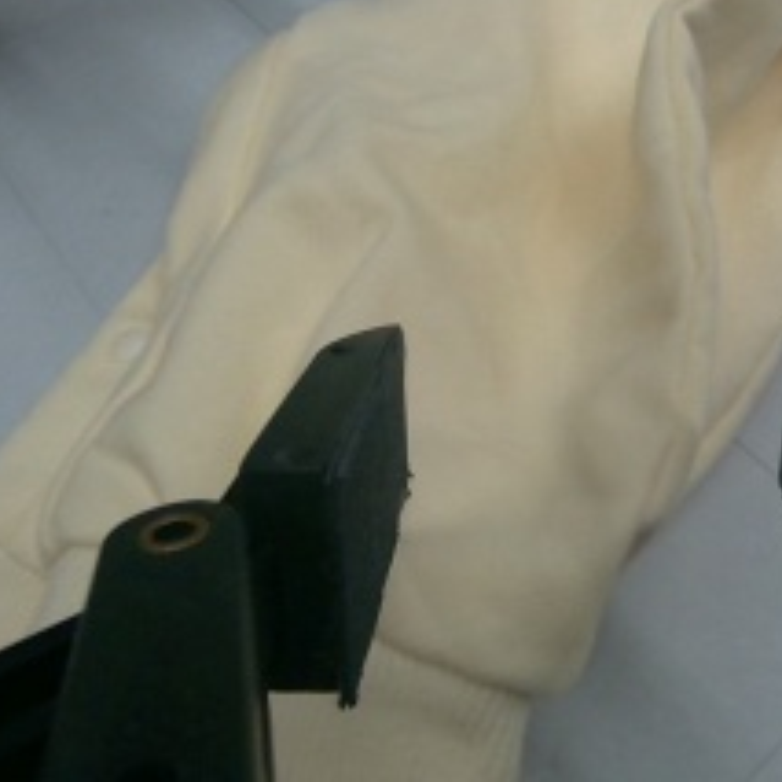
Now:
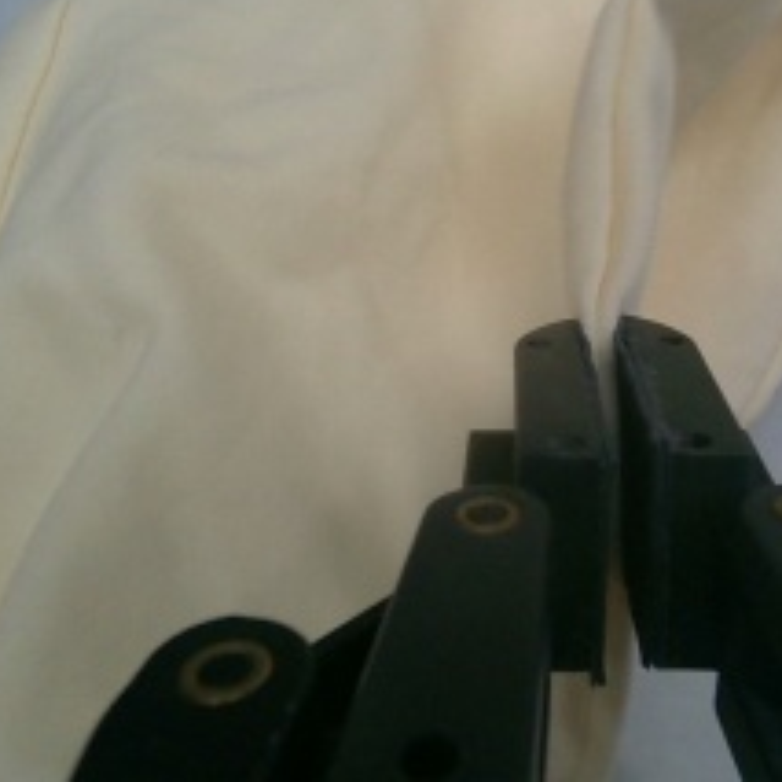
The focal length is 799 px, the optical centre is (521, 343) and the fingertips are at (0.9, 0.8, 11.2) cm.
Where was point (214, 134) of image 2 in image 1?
[405, 115]
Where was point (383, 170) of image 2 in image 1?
[513, 149]
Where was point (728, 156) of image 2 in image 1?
[755, 159]
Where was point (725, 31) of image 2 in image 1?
[741, 52]
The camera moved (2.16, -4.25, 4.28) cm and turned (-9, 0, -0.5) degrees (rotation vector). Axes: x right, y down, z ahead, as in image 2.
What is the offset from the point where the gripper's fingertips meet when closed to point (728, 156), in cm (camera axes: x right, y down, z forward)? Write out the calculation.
In image 1: (755, 159)
Lens distortion: small
Without the rotation = (755, 159) rotated by (9, 0, 0.5) degrees = (769, 23)
Parallax in y = 23 - 156 = -133 px
Pixels from centre = 23 - 343 = -320 px
Depth = (focal length * move down - pixels from centre * move ahead) / parallax = (799 * (-4.25) - (-320) * 4.28) / (-133) = (-3395.75 - (-1369.6)) / (-133) = -2026.15 / (-133) = 15.2 cm
Right of the camera = (x - centre x) * depth / focal length = (728 - 521) * 15.2 / 799 = 3.9 cm
Down from the camera = (y - centre y) * depth / focal length = (156 - 343) * 15.2 / 799 = -3.6 cm
From the fingertips = (right, down, depth) - fingertips = (3.9, -3.6, 15.2) - (0.9, 0.8, 11.2) = (3.0, -4.4, 4.0) cm
If I closed now, would that point be between the fingertips? no
